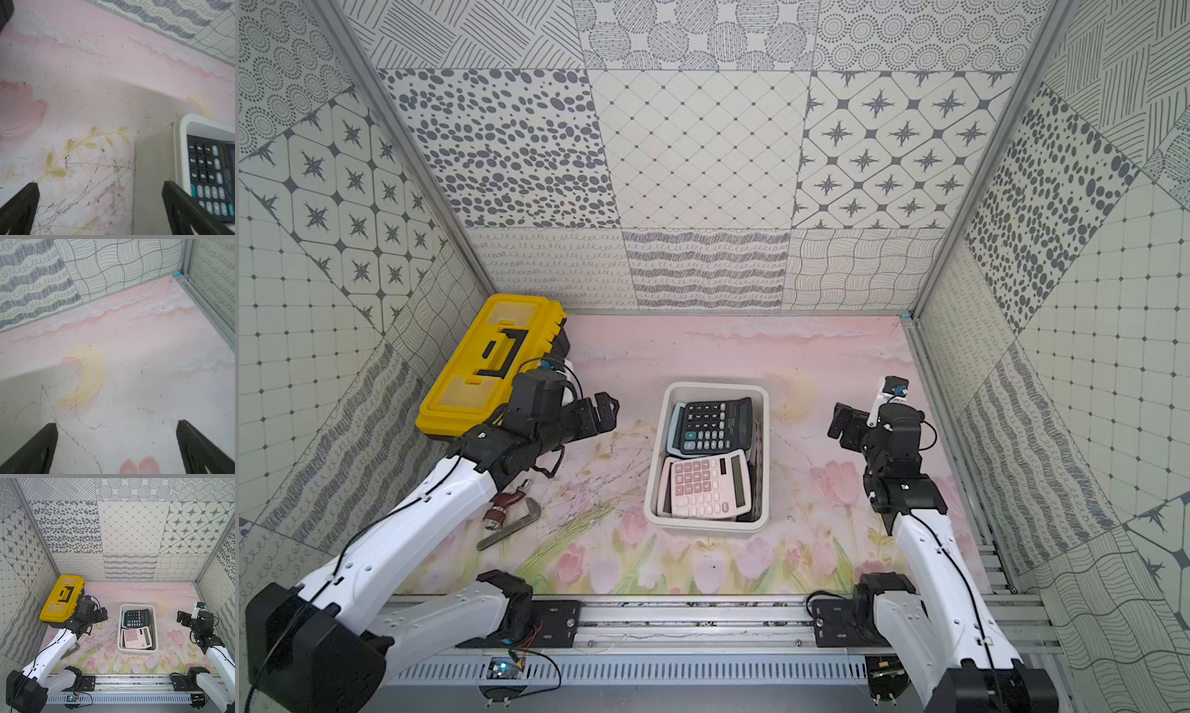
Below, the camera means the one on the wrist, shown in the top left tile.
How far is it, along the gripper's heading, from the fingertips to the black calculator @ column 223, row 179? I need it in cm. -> 9.7
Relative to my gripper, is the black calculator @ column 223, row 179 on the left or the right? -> right
